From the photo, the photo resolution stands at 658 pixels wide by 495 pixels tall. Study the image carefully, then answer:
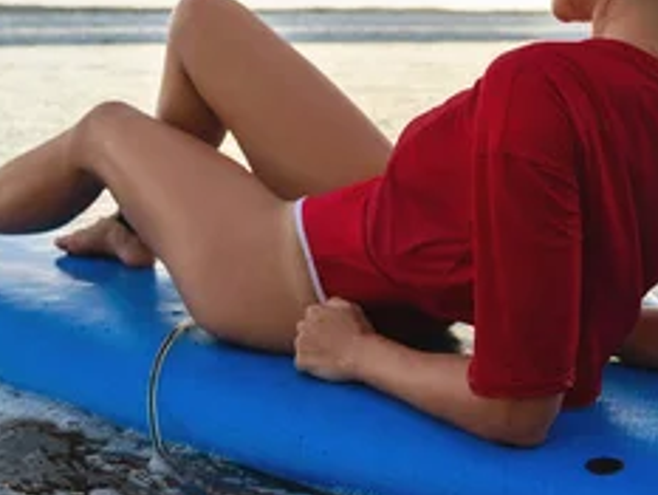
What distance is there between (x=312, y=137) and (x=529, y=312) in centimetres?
105

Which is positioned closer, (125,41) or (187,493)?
(187,493)

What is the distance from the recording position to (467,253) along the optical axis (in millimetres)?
2600

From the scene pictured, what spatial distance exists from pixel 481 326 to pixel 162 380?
1.01 m

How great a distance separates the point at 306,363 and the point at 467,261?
21.3 inches

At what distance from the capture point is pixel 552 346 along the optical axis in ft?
7.89

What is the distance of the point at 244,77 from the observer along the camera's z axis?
328 cm

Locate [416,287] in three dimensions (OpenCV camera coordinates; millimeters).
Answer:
(184, 82, 2747)

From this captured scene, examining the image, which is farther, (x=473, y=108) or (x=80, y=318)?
(x=80, y=318)

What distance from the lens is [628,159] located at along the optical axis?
92.1 inches

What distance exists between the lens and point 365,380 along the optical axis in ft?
9.51

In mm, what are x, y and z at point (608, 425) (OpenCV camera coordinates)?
(587, 373, 2745)

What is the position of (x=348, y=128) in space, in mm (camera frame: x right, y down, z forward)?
(50, -294, 3240)

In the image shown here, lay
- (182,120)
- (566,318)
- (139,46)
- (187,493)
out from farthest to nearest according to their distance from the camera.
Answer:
(139,46) > (182,120) > (187,493) > (566,318)

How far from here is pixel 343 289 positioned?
2.92m

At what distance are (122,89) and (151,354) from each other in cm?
927

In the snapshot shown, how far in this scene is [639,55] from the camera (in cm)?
228

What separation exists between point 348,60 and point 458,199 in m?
15.4

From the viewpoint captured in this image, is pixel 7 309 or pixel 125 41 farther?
pixel 125 41

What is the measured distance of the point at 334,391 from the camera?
295 cm

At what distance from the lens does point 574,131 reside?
2.24 m

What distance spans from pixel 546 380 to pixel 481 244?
306 mm

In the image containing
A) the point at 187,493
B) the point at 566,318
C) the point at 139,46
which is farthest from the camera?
the point at 139,46
